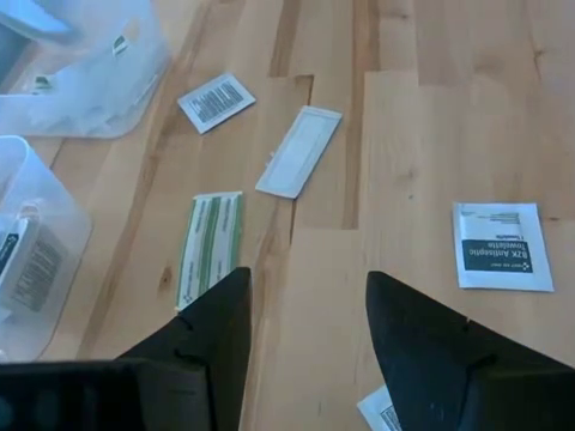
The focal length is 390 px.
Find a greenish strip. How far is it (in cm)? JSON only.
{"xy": [209, 244], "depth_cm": 27.2}
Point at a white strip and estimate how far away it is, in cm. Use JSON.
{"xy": [298, 149], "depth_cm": 30.2}
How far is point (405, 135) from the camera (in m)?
0.29
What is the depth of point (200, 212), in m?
0.29
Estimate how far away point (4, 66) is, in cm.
42.6
